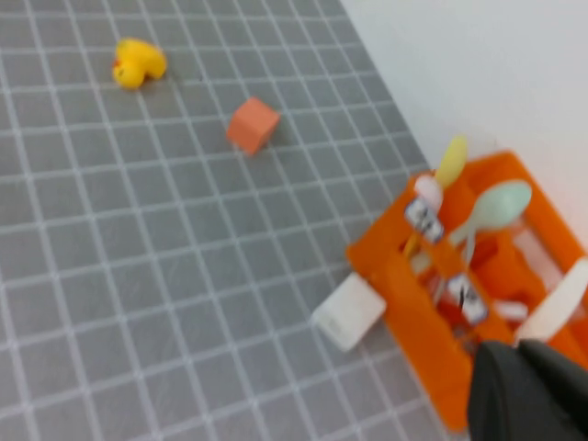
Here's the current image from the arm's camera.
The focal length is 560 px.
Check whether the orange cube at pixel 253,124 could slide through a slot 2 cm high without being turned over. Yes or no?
No

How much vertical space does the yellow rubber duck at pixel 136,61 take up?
3.1 cm

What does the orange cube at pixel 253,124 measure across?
4.3 cm

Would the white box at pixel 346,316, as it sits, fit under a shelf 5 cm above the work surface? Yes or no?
Yes

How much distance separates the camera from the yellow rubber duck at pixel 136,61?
55.9 cm

